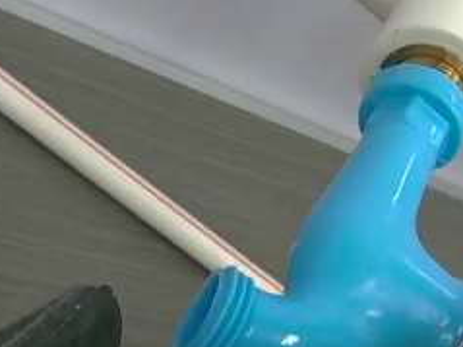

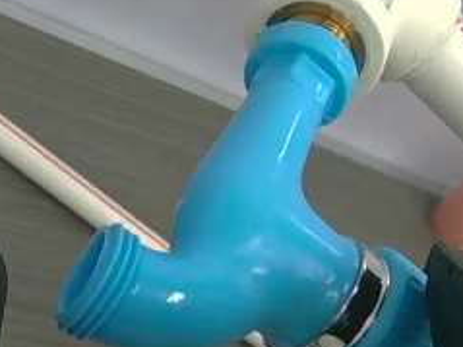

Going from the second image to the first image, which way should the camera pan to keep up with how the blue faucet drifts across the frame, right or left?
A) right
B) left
A)

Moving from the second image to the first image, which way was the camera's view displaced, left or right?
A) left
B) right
A)

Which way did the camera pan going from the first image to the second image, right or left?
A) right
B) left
A)

